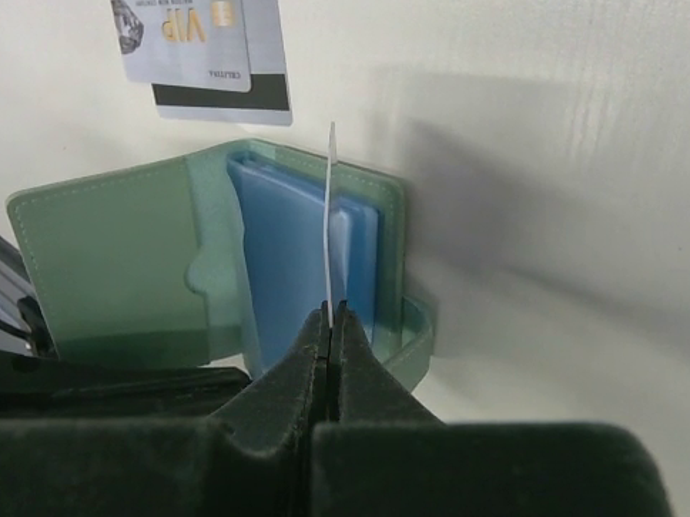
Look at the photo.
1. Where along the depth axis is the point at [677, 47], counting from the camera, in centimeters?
Around 11.6 centimeters.
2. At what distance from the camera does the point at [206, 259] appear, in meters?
Depth: 0.221 meters.
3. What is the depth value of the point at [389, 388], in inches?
About 3.6 inches from the camera.
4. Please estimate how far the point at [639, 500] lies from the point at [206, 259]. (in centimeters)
Close to 20.3 centimeters.
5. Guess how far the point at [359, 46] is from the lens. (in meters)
It's 0.168 meters away.
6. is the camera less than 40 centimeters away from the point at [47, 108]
yes
